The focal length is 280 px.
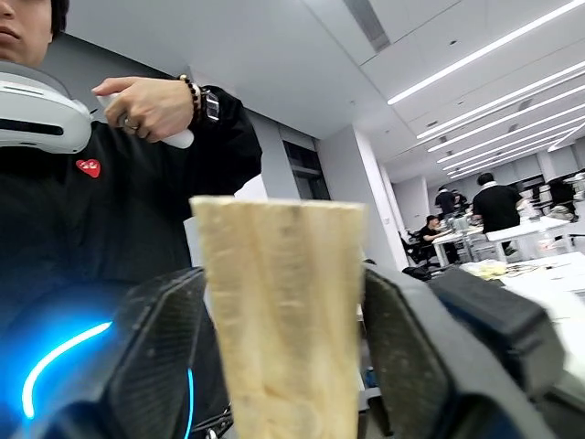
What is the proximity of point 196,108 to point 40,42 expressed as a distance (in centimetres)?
23.7

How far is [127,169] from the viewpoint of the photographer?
502mm

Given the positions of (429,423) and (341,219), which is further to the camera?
(341,219)

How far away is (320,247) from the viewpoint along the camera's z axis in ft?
0.272

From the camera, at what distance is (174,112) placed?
16.36 inches

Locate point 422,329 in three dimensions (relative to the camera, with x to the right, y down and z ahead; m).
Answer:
(0.030, 0.019, 0.062)

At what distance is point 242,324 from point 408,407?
51 millimetres

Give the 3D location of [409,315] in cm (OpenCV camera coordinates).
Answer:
(2.9, 1.7, 6.6)

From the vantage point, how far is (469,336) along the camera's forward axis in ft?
0.202

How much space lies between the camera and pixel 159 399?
68 millimetres

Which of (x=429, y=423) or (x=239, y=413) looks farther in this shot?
(x=239, y=413)

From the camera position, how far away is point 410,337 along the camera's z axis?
6.5 cm

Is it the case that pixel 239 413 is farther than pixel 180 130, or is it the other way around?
pixel 180 130

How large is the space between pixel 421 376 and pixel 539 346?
0.270 feet

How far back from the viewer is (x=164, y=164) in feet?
1.783

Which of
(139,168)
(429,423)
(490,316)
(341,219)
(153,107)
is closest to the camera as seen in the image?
(429,423)

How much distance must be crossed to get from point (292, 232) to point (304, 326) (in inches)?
1.20

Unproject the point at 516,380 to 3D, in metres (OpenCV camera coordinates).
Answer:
(0.090, 0.053, 0.108)

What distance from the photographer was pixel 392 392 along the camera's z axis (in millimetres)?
73

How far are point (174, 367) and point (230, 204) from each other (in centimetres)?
4.7

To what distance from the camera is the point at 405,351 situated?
0.067 meters

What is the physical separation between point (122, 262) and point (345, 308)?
459mm

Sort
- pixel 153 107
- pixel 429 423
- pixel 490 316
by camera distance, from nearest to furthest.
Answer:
1. pixel 429 423
2. pixel 490 316
3. pixel 153 107
